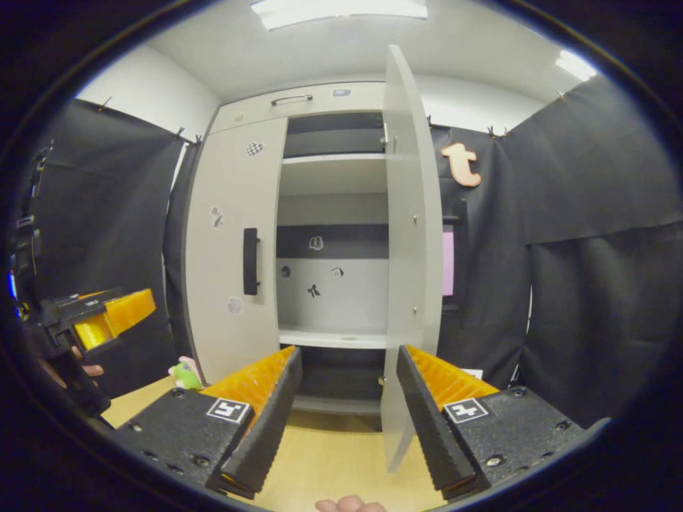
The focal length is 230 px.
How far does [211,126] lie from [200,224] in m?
0.333

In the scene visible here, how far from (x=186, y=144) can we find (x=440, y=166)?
1.414 m

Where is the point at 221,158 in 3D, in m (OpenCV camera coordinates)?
(-0.300, -0.278, 0.467)

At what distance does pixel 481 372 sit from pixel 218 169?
1.019m

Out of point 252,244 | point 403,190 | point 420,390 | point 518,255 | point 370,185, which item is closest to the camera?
point 420,390

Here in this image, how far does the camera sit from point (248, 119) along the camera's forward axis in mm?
474

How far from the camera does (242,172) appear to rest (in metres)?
0.459

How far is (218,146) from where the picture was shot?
469mm

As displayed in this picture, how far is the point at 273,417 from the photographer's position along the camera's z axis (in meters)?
0.072

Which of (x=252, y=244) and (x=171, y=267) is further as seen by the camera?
(x=171, y=267)

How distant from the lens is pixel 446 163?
3.176 feet

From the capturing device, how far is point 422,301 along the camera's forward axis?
7.09 inches

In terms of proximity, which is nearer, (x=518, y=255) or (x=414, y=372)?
(x=414, y=372)

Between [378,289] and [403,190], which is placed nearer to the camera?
[403,190]

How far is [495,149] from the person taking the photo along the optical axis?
3.044ft

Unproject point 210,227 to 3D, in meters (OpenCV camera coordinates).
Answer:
(-0.297, -0.074, 0.457)

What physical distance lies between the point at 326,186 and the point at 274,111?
295 mm

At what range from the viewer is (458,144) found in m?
0.964

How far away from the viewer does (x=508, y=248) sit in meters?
0.874

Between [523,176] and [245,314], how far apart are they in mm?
1326

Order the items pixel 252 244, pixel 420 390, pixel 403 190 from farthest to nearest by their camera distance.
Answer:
pixel 252 244 → pixel 403 190 → pixel 420 390

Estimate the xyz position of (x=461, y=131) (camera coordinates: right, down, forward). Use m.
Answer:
(0.660, -0.797, 0.970)

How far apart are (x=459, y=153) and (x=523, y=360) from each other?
1285 mm
